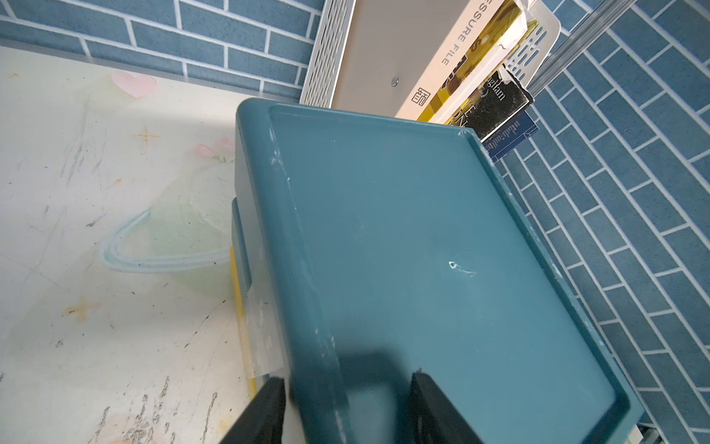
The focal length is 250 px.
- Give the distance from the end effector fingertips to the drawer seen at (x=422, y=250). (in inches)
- 2.6 inches
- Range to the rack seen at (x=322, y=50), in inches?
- 15.0 inches
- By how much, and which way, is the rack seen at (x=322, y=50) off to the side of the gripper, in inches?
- left by 1.5 inches
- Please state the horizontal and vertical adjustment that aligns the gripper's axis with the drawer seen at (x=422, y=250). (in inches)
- right by 1.5 inches, up by 1.0 inches
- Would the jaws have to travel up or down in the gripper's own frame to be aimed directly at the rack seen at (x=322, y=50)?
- up
